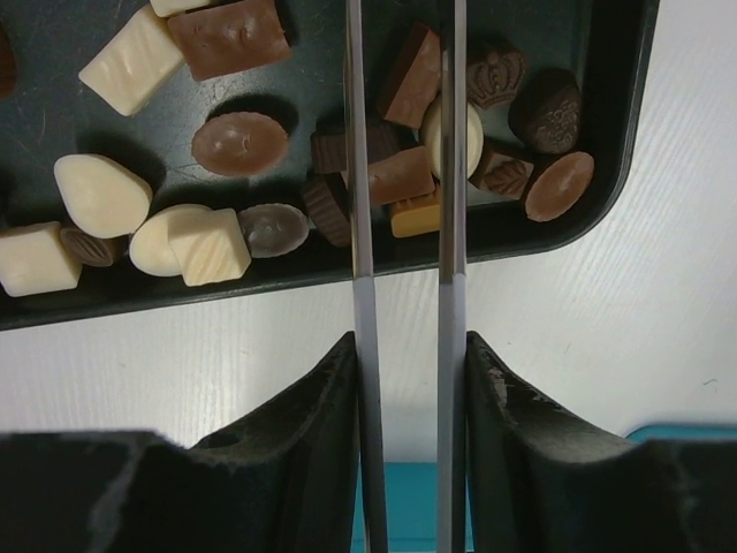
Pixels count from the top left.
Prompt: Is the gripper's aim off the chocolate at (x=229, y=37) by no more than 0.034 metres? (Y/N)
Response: N

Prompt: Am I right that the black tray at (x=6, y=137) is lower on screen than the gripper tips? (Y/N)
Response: N.

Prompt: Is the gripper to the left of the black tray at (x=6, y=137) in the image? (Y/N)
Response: N

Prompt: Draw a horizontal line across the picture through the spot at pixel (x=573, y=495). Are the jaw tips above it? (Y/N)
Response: Y.

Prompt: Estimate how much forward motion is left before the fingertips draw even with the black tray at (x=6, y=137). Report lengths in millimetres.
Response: About 82 millimetres.

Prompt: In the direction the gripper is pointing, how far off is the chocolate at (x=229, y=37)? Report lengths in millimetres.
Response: Estimated 90 millimetres.

